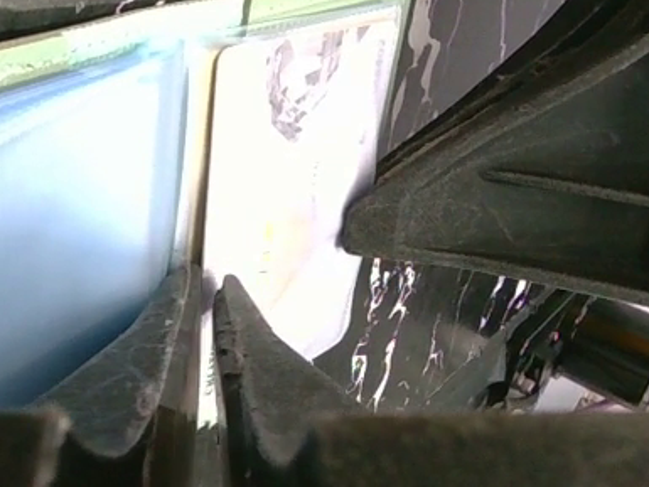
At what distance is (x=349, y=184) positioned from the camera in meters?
0.175

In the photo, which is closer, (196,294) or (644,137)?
(196,294)

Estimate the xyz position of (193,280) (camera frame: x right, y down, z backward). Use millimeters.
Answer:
(-25, 7, -138)

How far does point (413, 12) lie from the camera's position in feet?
0.612

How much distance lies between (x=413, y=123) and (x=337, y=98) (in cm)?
5.8

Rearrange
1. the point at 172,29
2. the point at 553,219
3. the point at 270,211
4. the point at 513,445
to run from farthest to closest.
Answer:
1. the point at 553,219
2. the point at 270,211
3. the point at 172,29
4. the point at 513,445

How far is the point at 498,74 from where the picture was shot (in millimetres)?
185

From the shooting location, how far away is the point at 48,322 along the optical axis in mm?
120

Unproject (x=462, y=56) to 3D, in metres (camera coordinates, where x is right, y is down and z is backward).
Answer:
(0.040, -0.056, -0.221)

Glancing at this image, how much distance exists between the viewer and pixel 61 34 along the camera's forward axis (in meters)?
0.101

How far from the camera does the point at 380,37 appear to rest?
0.167m

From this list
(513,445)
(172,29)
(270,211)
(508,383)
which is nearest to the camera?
(513,445)

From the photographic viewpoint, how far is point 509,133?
0.170m

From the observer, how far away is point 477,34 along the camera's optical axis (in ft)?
0.736

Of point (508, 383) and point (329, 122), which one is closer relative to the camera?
point (329, 122)

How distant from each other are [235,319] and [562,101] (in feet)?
0.310

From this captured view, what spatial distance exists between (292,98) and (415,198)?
0.137 feet

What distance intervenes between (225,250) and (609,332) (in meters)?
0.395

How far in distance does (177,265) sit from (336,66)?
5.4 centimetres

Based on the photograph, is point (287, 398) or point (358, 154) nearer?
point (287, 398)

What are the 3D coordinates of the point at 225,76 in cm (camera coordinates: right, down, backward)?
(-1.8, -3.0, -13.0)

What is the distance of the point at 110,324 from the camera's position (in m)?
0.133
